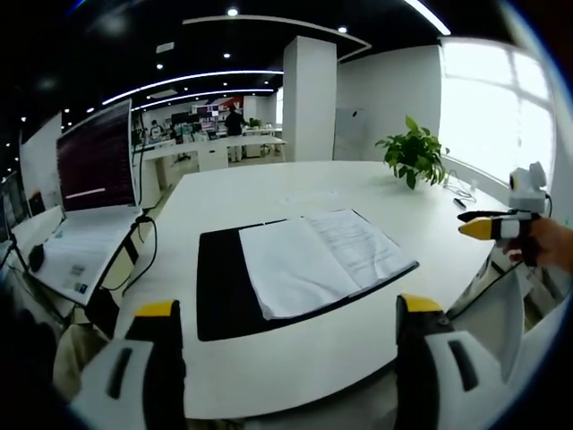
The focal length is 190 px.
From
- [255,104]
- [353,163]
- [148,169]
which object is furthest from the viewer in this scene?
[255,104]

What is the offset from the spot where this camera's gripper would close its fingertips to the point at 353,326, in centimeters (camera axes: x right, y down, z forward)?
(10.3, 12.5, 14.2)

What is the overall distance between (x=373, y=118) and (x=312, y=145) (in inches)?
48.42

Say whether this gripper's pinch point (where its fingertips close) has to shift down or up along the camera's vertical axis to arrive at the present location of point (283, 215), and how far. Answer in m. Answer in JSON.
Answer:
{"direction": "up", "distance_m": 0.057}

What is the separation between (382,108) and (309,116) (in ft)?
4.159

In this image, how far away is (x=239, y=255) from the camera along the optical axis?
41.5 cm

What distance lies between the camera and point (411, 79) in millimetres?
1792

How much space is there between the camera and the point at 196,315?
0.266 metres

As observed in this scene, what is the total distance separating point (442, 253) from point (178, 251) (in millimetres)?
723

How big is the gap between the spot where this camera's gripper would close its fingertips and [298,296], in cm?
21.8

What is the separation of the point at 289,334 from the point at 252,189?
62.8 cm

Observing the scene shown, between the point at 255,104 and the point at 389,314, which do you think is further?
the point at 255,104

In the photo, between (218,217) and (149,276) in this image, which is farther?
(218,217)

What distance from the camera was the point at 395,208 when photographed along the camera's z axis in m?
0.647

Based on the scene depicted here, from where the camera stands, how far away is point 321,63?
2.263 metres

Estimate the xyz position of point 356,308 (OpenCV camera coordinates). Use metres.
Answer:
(0.121, 0.166, 0.290)

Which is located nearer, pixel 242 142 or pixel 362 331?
pixel 362 331

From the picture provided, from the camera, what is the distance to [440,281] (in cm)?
31.3

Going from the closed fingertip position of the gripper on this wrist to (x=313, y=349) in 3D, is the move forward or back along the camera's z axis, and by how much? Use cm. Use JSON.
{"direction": "forward", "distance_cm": 11.1}

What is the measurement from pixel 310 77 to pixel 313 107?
52.4 cm

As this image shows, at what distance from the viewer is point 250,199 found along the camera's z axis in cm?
69.0

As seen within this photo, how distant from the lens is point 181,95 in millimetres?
4697

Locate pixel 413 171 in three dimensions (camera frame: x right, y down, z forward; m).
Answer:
(0.605, -0.211, 0.754)

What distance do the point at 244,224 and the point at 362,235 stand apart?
330 millimetres

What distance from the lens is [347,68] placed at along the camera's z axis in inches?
116.49

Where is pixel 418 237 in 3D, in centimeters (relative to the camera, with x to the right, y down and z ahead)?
(39.5, 6.9, 47.2)

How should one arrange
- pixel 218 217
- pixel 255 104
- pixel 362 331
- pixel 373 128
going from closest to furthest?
1. pixel 362 331
2. pixel 218 217
3. pixel 373 128
4. pixel 255 104
